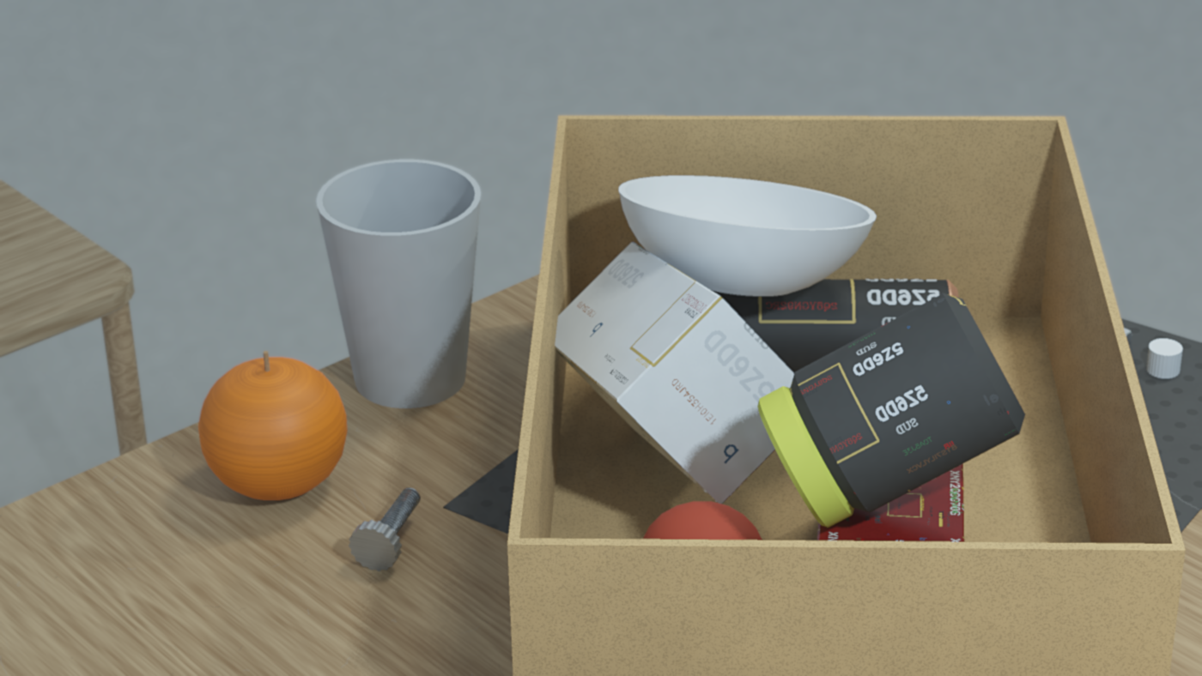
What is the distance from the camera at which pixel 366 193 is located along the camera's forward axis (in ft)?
4.215

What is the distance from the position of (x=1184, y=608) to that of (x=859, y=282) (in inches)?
9.68

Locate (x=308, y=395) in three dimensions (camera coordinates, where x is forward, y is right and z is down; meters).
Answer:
(1.183, -0.138, 0.027)

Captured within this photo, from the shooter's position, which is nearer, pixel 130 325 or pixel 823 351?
pixel 823 351

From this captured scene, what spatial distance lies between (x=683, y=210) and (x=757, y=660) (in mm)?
336

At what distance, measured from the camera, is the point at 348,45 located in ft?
12.947

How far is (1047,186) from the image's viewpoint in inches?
51.27

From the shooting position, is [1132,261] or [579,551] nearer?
[579,551]

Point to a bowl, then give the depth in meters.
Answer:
(744, 246), 1.167 meters

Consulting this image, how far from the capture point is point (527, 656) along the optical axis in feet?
3.276

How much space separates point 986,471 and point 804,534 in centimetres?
10.5

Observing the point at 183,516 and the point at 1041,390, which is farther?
the point at 1041,390

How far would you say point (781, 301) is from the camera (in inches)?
49.63

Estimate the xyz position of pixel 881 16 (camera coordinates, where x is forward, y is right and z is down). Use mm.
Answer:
(4011, 448, -514)

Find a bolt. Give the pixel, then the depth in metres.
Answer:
(382, 534), 1.149 metres

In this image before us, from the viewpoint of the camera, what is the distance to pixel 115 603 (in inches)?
44.99

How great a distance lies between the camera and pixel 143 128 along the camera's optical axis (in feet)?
12.152

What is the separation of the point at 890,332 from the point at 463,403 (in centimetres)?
32.4

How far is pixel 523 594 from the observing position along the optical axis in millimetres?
983
